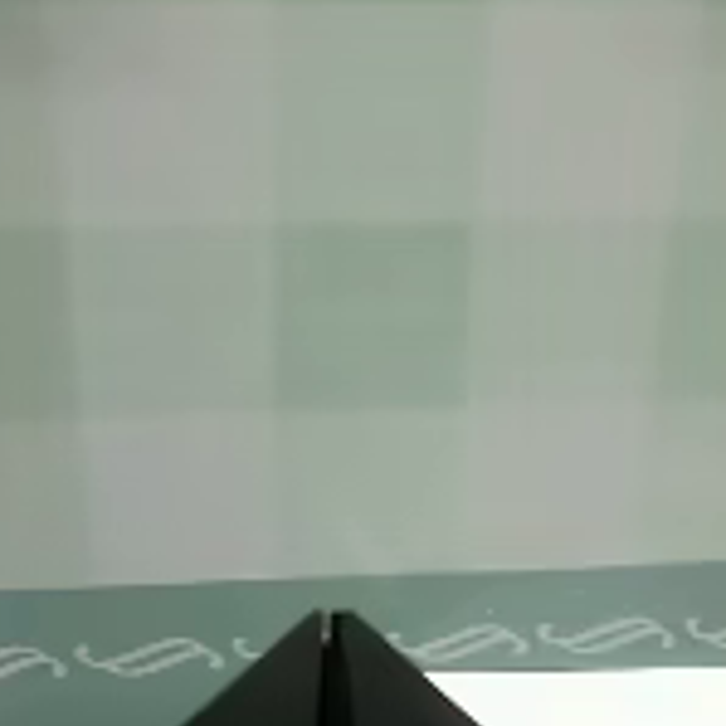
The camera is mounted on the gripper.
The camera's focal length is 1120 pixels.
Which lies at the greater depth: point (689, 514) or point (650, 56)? Point (689, 514)
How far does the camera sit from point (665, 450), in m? About 0.269m
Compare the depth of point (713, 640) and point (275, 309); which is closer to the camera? Point (275, 309)
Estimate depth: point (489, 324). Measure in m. About 0.253m
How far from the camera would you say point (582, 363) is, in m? About 0.259m
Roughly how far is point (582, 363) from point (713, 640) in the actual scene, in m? About 0.088m
